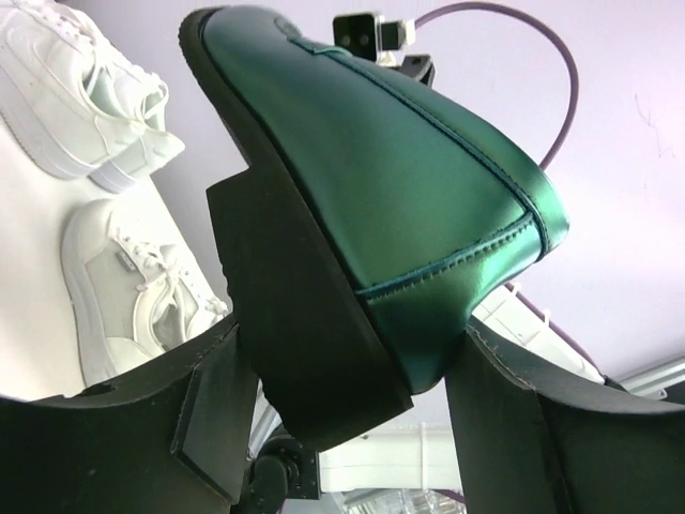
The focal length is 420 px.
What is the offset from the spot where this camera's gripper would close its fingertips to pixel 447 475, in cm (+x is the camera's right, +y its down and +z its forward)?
(9.5, 19.0, 24.8)

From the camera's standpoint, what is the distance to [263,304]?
114 mm

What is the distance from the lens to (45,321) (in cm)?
37.6

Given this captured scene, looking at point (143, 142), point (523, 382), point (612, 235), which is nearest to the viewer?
point (523, 382)

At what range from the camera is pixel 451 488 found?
15.69 inches

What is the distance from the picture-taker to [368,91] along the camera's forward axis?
122 mm

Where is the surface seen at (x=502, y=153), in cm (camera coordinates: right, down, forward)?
(4.5, -3.0, 12.0)

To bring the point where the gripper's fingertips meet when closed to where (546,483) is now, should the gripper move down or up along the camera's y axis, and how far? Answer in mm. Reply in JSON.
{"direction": "down", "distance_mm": 17}

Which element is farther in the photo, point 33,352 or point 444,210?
point 33,352

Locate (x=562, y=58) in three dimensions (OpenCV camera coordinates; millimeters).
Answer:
(326, -303, 630)

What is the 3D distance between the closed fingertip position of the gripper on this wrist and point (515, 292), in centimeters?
28.2

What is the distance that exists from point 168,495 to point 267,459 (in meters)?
0.38

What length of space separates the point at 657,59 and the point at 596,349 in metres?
0.47

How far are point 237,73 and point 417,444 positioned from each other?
386mm

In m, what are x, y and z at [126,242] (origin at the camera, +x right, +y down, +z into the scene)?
(-0.237, -0.016, 0.445)

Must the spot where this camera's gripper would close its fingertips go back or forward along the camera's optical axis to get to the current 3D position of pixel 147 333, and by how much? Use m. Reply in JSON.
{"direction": "forward", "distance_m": 0.244}

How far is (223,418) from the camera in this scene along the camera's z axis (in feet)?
0.33

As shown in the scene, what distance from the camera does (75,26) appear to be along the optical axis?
45.7 centimetres

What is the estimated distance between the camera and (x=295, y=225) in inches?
4.46

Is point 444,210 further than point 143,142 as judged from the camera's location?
No

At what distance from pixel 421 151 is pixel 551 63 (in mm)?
648

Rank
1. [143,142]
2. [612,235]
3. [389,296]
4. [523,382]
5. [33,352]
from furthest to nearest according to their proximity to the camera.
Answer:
[612,235]
[143,142]
[33,352]
[389,296]
[523,382]

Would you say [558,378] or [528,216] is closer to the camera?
[558,378]

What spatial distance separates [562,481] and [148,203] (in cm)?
66.0

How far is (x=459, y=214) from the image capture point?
115mm

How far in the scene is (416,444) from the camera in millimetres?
408

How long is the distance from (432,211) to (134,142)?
50.1 centimetres
